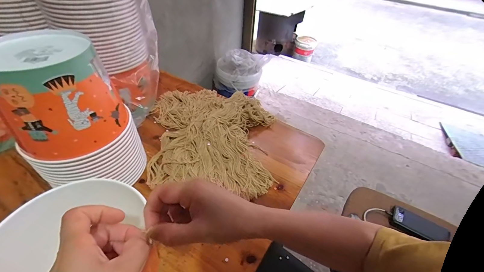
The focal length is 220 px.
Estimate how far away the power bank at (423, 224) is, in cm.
70.7
